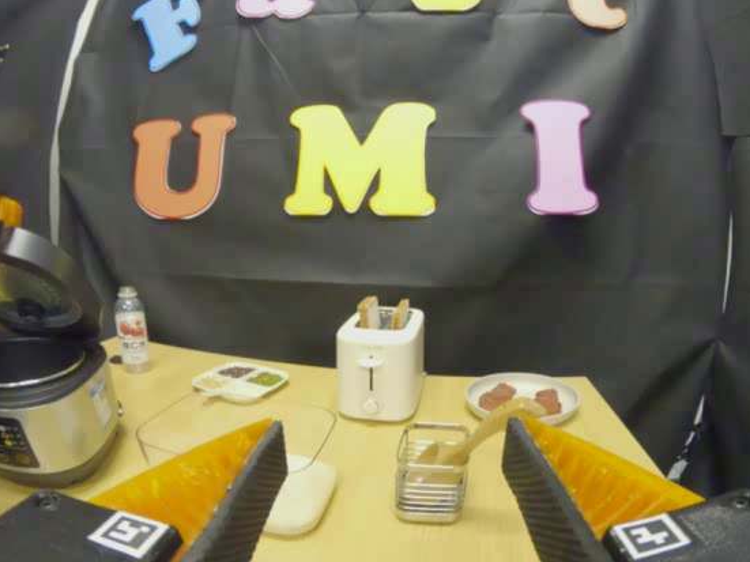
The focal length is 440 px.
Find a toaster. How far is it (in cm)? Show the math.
Pixel: (379, 354)
Edge pixels: (336, 365), (422, 365)
Size in the image = 422 - 336 = 86 px
True size ≈ 13.2 cm
Distance from the camera = focal length * true size / size in the image = 440 * 13.2 / 86 = 67.5 cm
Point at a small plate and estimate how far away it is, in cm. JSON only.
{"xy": [530, 381], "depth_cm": 77.3}
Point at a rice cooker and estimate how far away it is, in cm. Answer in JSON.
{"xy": [45, 406], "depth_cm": 32.5}
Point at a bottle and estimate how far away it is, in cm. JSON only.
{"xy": [131, 310], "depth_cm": 73.5}
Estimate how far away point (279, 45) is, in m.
0.973
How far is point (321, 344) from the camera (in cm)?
97.8
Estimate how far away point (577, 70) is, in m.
0.891
